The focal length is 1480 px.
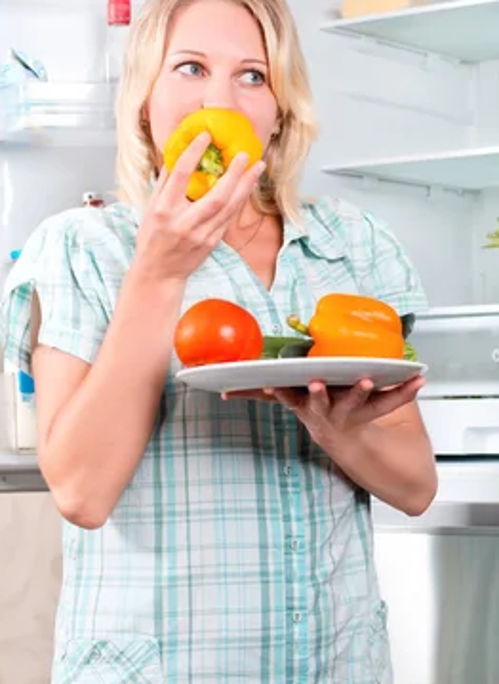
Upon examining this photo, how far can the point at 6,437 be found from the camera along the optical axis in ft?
7.92

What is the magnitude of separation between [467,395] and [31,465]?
2.37ft

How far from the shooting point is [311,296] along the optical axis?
141 cm

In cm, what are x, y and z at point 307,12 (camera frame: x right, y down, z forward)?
(10, -57, 256)

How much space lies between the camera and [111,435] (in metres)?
1.26

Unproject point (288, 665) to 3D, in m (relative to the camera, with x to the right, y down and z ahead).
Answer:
(0.03, 0.29, 1.31)

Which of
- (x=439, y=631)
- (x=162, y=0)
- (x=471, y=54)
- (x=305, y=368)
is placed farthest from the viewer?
(x=471, y=54)

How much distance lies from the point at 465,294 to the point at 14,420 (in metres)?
0.86

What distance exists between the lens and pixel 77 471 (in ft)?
4.17

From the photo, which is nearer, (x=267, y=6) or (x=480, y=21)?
(x=267, y=6)

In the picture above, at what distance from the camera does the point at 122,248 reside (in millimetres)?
1382

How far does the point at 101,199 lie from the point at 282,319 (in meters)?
1.05

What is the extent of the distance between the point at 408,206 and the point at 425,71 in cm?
27

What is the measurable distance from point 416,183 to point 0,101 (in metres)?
0.75

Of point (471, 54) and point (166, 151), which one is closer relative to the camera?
point (166, 151)

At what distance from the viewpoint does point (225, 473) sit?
133cm

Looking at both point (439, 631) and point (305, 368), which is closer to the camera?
point (305, 368)

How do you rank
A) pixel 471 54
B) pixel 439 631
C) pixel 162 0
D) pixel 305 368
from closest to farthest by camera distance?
pixel 305 368 < pixel 162 0 < pixel 439 631 < pixel 471 54

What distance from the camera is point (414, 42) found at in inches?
104

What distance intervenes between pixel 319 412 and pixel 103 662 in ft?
0.93

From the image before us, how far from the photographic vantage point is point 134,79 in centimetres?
143

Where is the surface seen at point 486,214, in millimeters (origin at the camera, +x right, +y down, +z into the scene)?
(439, -236, 2724)

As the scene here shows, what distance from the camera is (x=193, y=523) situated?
131cm
